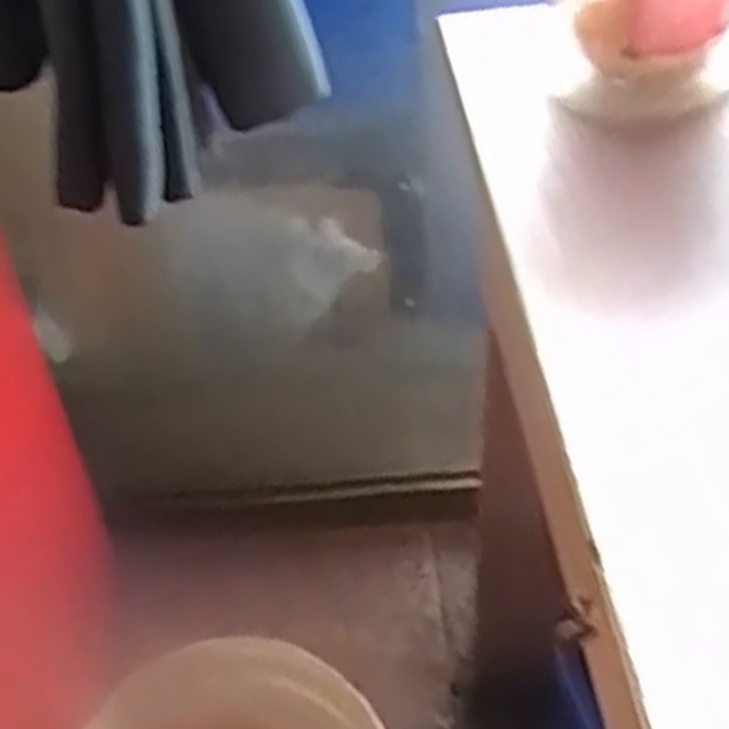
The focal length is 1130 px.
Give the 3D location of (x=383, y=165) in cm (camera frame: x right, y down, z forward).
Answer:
(2.3, -23.9, 134.0)

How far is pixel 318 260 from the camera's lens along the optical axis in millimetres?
1386

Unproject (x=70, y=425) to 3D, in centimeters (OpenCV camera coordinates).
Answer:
(-41.0, 8.4, 156.7)

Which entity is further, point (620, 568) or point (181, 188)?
point (181, 188)

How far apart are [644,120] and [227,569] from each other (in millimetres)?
1028

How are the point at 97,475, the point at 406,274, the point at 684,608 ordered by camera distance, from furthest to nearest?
the point at 97,475 > the point at 406,274 > the point at 684,608

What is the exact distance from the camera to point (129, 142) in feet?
2.133

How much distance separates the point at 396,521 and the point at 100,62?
2.751 feet

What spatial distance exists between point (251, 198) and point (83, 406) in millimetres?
413

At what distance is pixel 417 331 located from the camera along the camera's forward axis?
4.746ft

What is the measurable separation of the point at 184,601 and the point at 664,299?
107.9 cm

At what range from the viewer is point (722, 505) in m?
0.467

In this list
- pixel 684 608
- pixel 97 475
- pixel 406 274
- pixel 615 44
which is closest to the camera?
pixel 684 608

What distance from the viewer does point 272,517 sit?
1399 millimetres

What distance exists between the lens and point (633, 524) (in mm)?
466

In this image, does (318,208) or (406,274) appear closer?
(406,274)

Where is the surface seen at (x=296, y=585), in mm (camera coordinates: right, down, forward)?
(-85, 275, 1434)

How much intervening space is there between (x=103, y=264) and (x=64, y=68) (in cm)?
68.7

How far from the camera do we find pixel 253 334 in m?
1.445

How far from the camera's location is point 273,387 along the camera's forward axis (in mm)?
1489

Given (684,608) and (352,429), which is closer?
(684,608)

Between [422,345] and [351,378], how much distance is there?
10.5 centimetres

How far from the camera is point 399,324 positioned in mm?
1446
